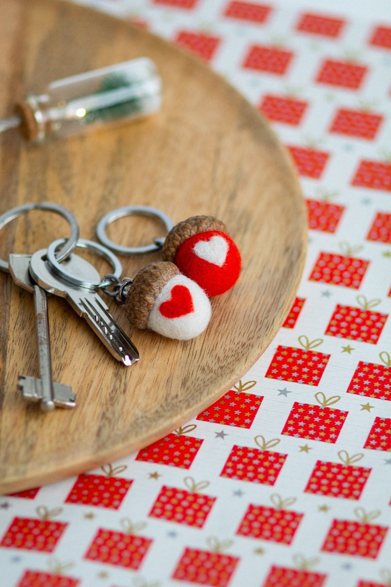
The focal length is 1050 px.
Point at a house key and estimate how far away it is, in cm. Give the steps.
Pixel: (84, 294)
Edge pixels: (49, 247), (135, 361)
Size in pixels = sqrt((135 - 49)**2 + (361 - 247)**2) = 143 px
True size ~ 5.4 cm
Depth = focal length * true size / size in pixels = 1050 * 5.4 / 143 = 39.7 cm
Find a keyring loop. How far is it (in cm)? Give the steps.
Pixel: (132, 213)
Edge pixels: (96, 232), (173, 224)
Size in pixels = sqrt((173 - 96)**2 + (232 - 224)**2) = 77 px
True size ~ 3.2 cm
Depth = focal length * true size / size in pixels = 1050 * 3.2 / 77 = 43.6 cm
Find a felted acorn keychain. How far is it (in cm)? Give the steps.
Pixel: (167, 302)
Edge pixels: (123, 281), (207, 325)
Size in pixels = sqrt((207 - 123)**2 + (325 - 281)**2) = 95 px
True size ~ 3.4 cm
Depth = focal length * true size / size in pixels = 1050 * 3.4 / 95 = 37.6 cm
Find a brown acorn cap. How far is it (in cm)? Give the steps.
Pixel: (147, 291)
Edge pixels: (130, 322), (164, 261)
Size in pixels = sqrt((164 - 130)**2 + (322 - 261)**2) = 70 px
True size ~ 2.5 cm
Depth = focal length * true size / size in pixels = 1050 * 2.5 / 70 = 37.5 cm
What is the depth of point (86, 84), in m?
0.492
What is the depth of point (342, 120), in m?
0.535
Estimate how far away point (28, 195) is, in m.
0.456
